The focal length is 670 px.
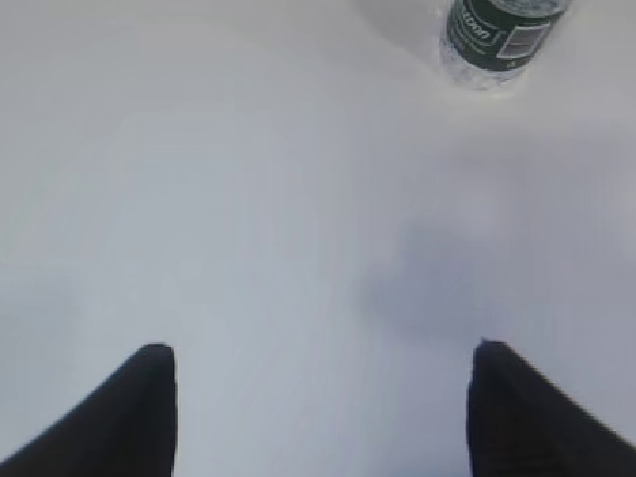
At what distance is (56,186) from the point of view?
0.388 m

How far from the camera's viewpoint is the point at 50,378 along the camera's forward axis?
35.7 centimetres

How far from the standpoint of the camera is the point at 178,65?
417 mm

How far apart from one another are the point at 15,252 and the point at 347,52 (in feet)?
0.767

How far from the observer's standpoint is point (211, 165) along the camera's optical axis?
0.399m

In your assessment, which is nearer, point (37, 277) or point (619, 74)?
point (37, 277)

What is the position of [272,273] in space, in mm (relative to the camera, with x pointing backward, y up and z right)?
(-382, -20, -26)

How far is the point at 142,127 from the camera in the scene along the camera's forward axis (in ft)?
1.322

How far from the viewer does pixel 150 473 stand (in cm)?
10.4

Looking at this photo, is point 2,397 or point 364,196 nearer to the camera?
point 2,397

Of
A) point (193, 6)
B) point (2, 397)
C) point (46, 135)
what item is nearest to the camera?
point (2, 397)

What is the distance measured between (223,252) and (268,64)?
4.99 inches

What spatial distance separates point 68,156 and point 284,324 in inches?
6.37

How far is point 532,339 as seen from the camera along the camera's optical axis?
0.383m

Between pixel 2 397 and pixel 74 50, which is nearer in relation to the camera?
pixel 2 397

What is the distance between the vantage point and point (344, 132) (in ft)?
1.352

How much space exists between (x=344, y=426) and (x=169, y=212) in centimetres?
15.5

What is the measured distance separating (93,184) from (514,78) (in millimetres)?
272

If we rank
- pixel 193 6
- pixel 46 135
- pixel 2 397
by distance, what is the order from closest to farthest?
1. pixel 2 397
2. pixel 46 135
3. pixel 193 6

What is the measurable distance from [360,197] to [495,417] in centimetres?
29.9

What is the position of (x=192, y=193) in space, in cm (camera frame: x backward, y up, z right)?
(-39.3, 2.6, -7.4)

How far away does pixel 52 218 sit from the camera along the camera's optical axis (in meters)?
0.382

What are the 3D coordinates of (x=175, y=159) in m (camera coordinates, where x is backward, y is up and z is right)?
(-0.398, 0.047, -0.085)
